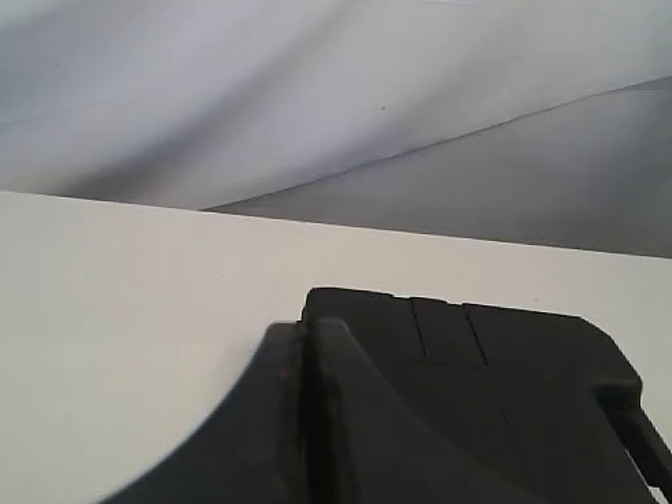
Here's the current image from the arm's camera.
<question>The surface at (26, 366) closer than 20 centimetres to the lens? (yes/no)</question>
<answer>no</answer>
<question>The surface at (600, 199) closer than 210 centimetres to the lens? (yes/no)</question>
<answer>yes</answer>
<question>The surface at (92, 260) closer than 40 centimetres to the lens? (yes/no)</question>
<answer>no</answer>
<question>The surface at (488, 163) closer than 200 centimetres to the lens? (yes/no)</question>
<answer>yes</answer>
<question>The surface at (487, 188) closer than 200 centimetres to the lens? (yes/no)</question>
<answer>yes</answer>
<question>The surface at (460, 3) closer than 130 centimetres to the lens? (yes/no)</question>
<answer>yes</answer>
